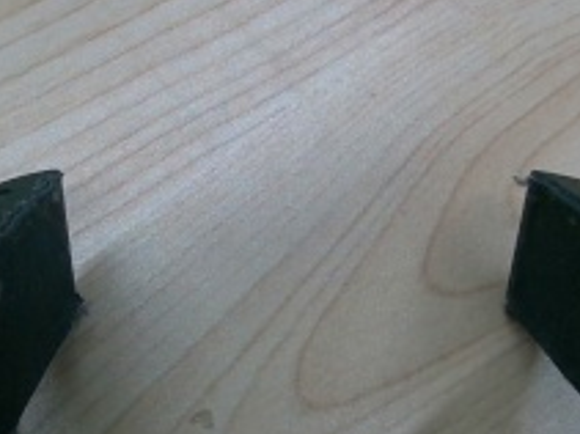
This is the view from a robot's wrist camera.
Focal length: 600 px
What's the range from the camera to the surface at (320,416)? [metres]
0.095 m.
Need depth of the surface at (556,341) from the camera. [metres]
0.088 m.
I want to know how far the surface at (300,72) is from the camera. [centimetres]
12.3 cm.
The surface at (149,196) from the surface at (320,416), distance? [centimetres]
4.9 cm.
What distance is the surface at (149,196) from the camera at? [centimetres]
10.9 cm.
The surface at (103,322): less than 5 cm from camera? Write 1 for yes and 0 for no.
0
